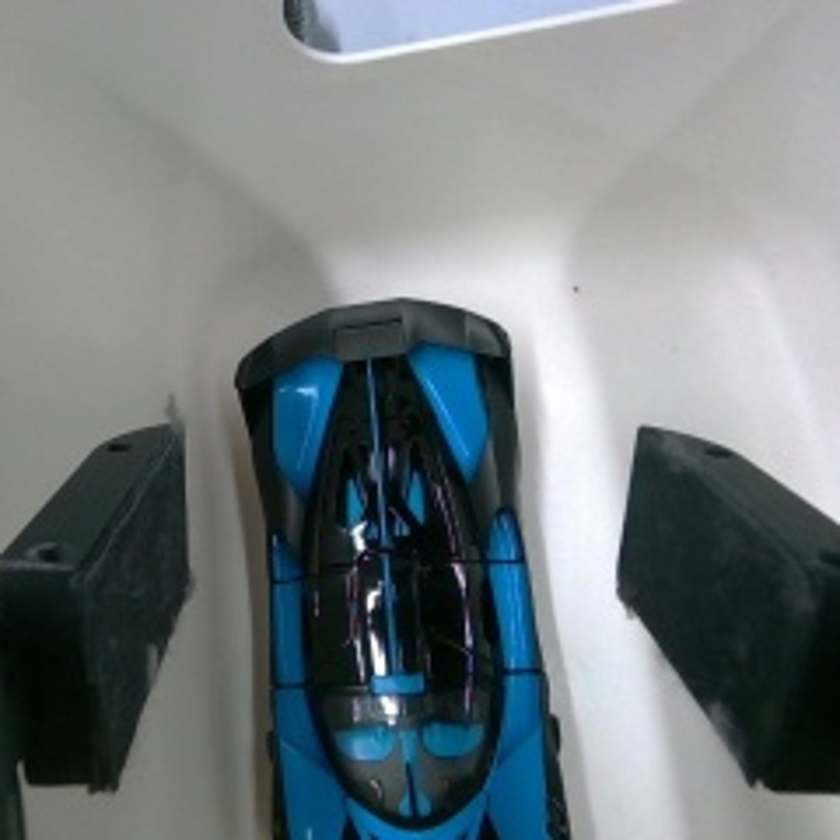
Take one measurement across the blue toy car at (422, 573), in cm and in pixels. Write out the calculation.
Physical size ≈ 6.1 cm
Edges: (271, 586), (525, 565)
Size in the image = √((525 - 271)² + (586 - 565)²) = 255 px
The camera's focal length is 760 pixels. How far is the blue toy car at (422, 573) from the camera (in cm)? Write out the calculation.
Depth = focal length × physical size / size in the image = 760 × 6.1 / 255 = 18.2 cm
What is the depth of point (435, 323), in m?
0.186
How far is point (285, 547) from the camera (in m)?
0.187
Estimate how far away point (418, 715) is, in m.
0.169
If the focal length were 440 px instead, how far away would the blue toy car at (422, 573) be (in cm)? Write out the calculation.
Depth = focal length × physical size / size in the image = 440 × 6.1 / 255 = 10.5 cm
